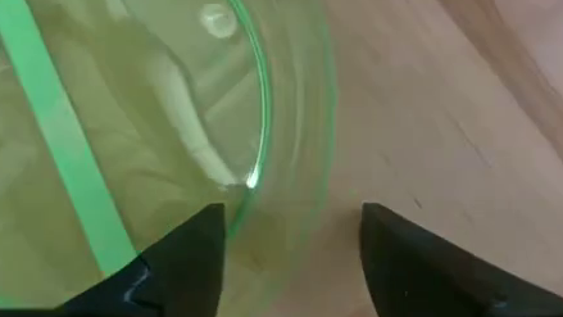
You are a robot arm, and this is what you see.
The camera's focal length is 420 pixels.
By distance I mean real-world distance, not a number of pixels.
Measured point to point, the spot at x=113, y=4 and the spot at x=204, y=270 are 8.4 cm apart.
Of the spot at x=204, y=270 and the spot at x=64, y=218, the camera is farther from the spot at x=64, y=218.
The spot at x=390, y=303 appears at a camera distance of 8.9 cm.
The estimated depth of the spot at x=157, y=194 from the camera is 11.8 cm.
